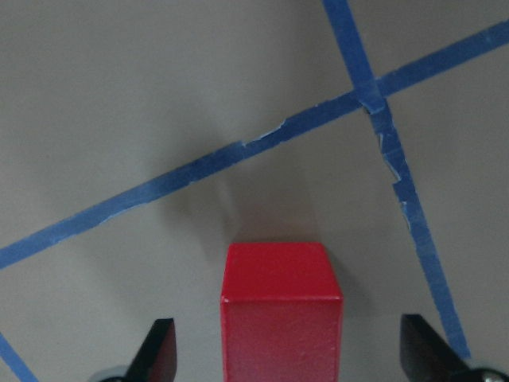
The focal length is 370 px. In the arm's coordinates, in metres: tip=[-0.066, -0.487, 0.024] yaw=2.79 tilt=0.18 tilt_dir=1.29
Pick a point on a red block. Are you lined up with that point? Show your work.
Red block: at (281, 296)
Going straight down, the gripper lands at: (285, 324)
Error right in the picture ≈ -0.002 m
Error up in the picture ≈ 0.020 m
Picture right, in the arm's axes = (cos(yaw), sin(yaw)) = (cos(2.79), sin(2.79)) = (-0.939, 0.344)
Picture up, in the arm's axes = (-sin(yaw), cos(yaw)) = (-0.344, -0.939)
Move = error right × picture right + error up × picture up = -0.002 × (-0.939, 0.344) + 0.020 × (-0.344, -0.939) = (-0.005, -0.019) m
New position = tip + move = (-0.066, -0.487) + (-0.005, -0.019) = (-0.071, -0.506) m
Length of the move = √((-0.005)² + (-0.019)²) = 0.01965 m
Lined up (within 0.02 m)? 0.01965 < 0.02, so yes
